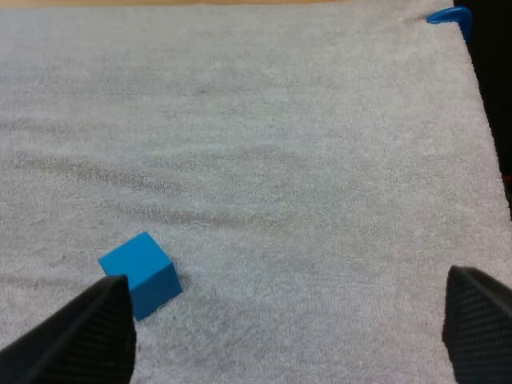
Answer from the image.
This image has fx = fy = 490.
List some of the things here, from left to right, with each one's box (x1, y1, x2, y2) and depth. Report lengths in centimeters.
gray towel: [0, 0, 512, 384], 41.7 cm
blue cube: [99, 232, 182, 320], 32.6 cm
blue plastic clamp: [426, 6, 473, 44], 57.1 cm

